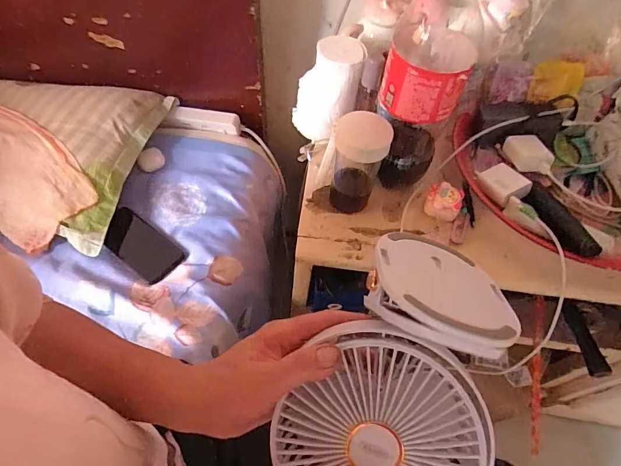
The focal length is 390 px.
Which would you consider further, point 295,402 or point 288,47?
point 288,47

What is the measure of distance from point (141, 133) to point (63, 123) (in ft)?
0.44

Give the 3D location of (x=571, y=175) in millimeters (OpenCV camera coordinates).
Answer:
(423, -93, 631)

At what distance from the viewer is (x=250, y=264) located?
0.73 m

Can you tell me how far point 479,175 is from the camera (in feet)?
1.98

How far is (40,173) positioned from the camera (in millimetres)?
642

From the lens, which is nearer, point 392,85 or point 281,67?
point 392,85

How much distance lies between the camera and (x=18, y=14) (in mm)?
650

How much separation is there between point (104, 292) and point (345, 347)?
480mm

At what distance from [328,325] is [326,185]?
34.8 cm

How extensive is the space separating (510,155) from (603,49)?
0.23 m

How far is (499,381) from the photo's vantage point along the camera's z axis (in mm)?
824

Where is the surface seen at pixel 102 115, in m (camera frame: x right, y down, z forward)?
(-0.376, -0.214, 0.705)

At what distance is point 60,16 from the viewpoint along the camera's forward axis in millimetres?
648

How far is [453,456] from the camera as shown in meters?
0.26

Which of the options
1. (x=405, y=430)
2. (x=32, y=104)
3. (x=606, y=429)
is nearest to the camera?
(x=405, y=430)

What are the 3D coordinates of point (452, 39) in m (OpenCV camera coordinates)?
(0.179, -0.245, 0.492)

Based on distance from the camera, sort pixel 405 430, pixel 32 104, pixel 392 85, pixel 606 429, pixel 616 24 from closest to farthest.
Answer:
pixel 405 430
pixel 392 85
pixel 616 24
pixel 32 104
pixel 606 429

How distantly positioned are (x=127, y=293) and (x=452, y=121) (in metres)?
0.61

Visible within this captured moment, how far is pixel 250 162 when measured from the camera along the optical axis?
2.558ft

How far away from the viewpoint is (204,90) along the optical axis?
30.23 inches

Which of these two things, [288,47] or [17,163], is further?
[288,47]

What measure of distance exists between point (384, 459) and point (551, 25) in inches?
26.23
